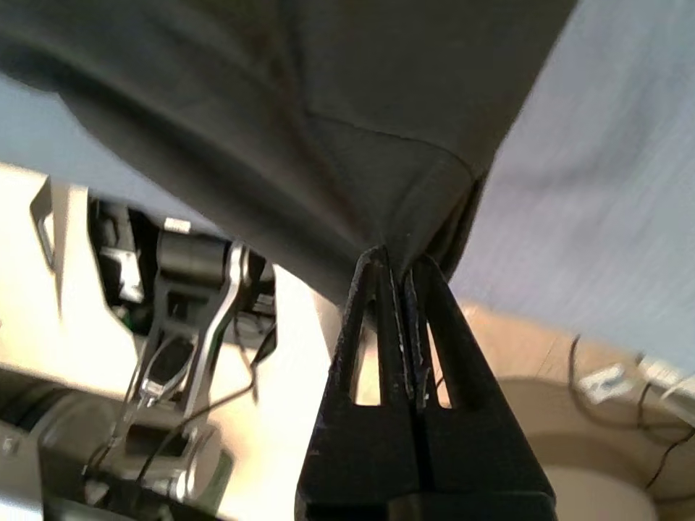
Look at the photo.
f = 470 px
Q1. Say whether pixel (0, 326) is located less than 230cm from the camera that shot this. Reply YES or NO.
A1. YES.

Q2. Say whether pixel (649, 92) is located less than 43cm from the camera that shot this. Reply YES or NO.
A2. YES.

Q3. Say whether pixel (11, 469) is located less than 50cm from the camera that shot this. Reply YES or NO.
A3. YES.

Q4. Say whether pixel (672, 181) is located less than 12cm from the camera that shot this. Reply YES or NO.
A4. NO.

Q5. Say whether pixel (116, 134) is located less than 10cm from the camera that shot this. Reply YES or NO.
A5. NO.

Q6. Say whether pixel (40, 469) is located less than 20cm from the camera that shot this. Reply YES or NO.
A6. NO.

